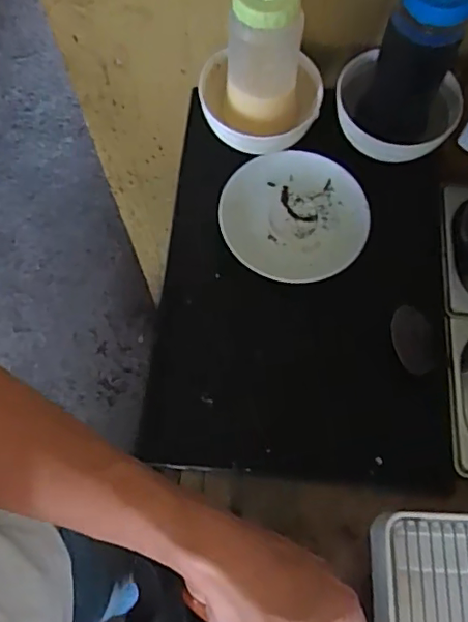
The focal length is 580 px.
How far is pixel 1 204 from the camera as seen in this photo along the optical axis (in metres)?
1.47

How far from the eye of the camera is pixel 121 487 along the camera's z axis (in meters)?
0.30

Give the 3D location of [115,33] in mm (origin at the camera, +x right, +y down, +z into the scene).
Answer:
(-130, -303, 625)

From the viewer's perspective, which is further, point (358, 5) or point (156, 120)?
point (156, 120)

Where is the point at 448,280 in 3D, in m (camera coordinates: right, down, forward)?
(0.221, -0.031, 0.589)

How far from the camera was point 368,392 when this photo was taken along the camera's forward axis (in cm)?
54.2

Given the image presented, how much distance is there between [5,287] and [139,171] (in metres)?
0.67

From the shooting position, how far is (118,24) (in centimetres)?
61.0

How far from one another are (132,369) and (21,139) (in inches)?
27.68

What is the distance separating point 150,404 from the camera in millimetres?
528

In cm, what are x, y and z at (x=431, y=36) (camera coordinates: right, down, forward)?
(16.8, -23.4, 48.2)

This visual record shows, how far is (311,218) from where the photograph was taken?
0.60 meters

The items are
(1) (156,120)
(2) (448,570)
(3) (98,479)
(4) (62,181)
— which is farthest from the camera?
(4) (62,181)

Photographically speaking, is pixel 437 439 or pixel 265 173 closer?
pixel 437 439

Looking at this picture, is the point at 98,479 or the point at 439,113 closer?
the point at 98,479

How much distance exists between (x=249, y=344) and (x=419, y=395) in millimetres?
165

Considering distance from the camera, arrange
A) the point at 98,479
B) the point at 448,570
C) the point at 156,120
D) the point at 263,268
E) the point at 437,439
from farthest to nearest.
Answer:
the point at 156,120 > the point at 263,268 > the point at 437,439 > the point at 448,570 > the point at 98,479

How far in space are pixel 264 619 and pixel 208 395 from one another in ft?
0.86

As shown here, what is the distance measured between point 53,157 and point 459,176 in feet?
3.83

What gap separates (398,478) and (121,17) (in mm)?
534

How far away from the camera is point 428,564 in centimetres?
45.2

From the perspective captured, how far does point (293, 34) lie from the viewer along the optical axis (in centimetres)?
50.3

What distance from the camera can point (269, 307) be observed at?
0.56 meters
